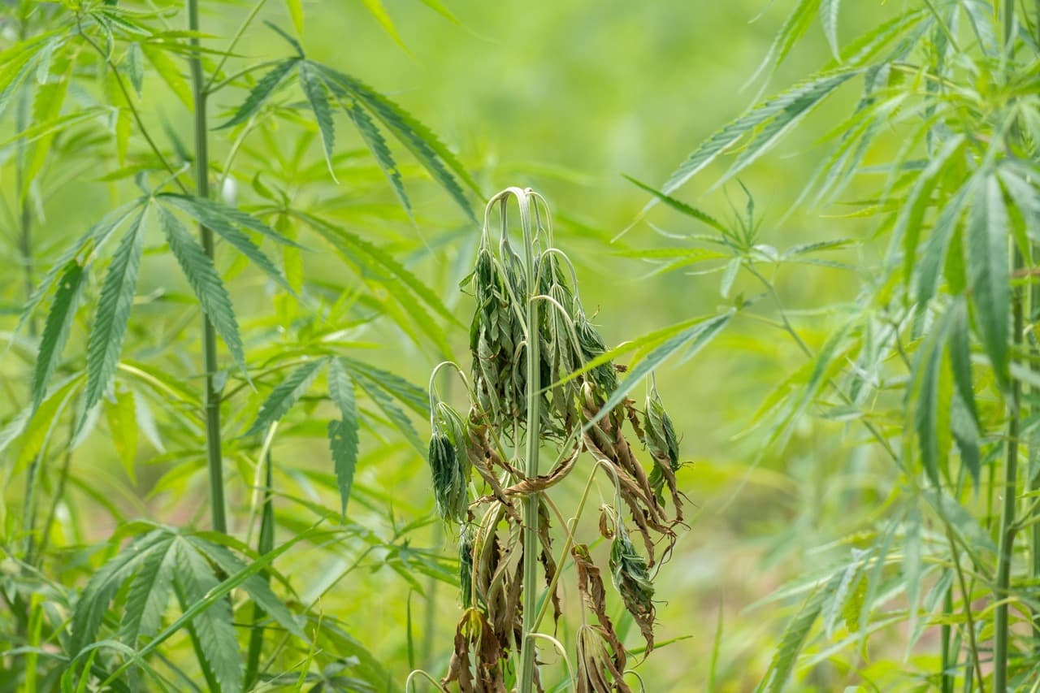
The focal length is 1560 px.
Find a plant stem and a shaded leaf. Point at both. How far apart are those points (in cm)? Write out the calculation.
Plant stem: pixel (1009, 504), depth ≈ 81.6 cm
Shaded leaf: pixel (114, 314), depth ≈ 84.9 cm
Offset across the image ≈ 48.8 cm
Depth offset = 84.9 - 81.6 = 3.3 cm
Total distance = √(offset across the image² + depth offset²) = √(48.8² + 3.3²) = 48.9 cm
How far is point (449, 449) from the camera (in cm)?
74.7
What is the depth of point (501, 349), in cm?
75.8
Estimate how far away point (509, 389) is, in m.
0.762
